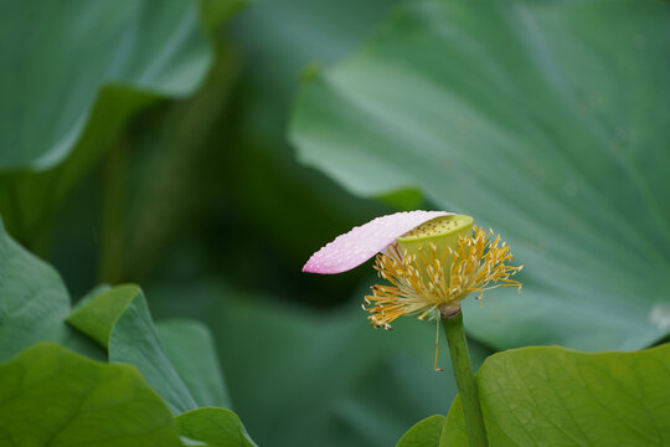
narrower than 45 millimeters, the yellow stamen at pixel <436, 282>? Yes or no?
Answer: no
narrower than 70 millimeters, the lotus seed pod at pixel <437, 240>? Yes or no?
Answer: yes
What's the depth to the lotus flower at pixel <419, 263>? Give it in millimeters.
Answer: 542 millimeters
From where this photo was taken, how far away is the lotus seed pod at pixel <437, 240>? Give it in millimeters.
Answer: 536 millimeters
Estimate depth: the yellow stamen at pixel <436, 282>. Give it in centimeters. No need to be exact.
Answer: 54 centimeters
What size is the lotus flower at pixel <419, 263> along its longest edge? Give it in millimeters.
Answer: 91 millimeters
